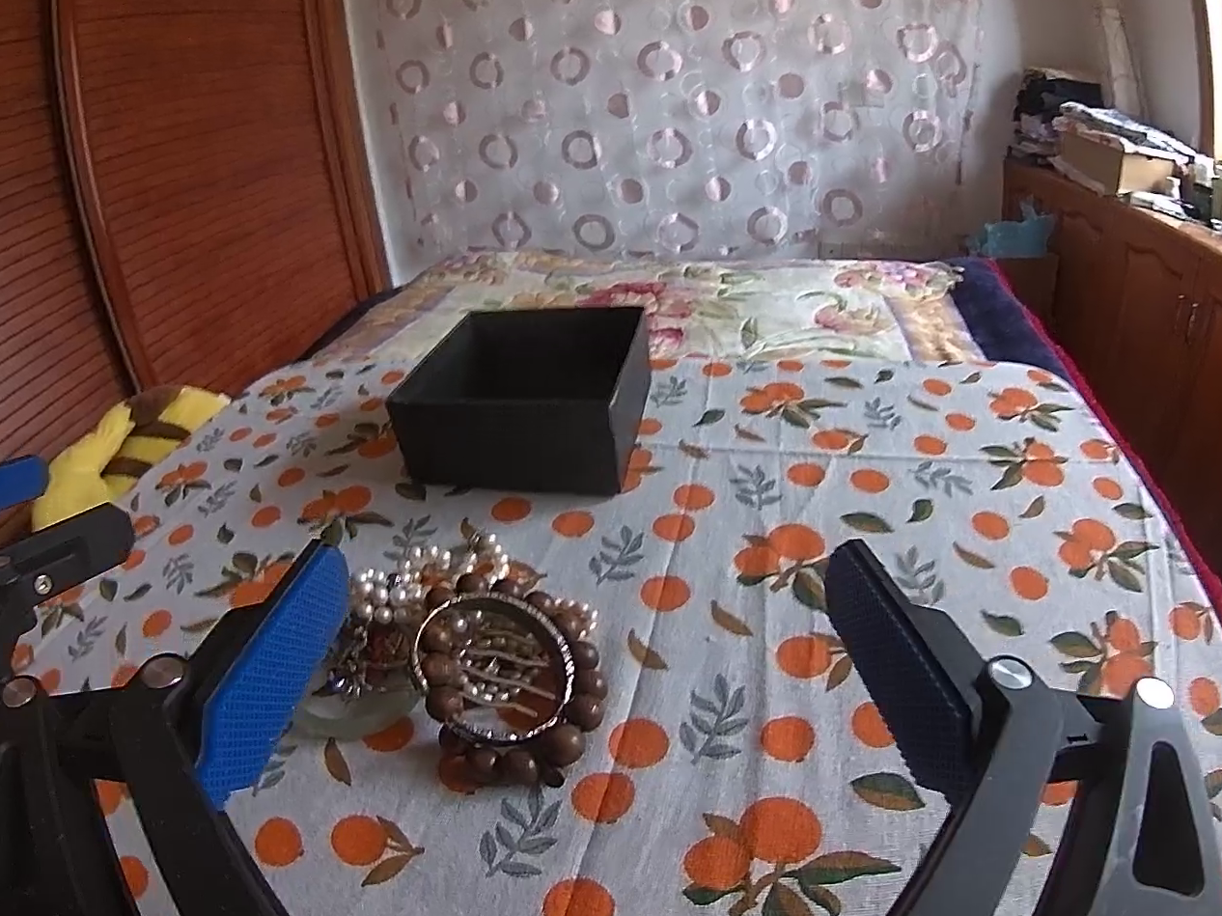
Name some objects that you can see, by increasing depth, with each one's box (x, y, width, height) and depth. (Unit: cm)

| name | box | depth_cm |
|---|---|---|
| brown wooden bead bracelet | [410, 574, 197, 213] | 20.4 |
| white pearl necklace | [349, 532, 162, 95] | 22.0 |
| black open box | [387, 307, 264, 188] | 33.0 |
| yellow plush toy | [31, 386, 199, 144] | 54.5 |
| blue plastic bag | [967, 199, 88, 60] | 142.0 |
| cardboard box | [993, 254, 67, 71] | 143.8 |

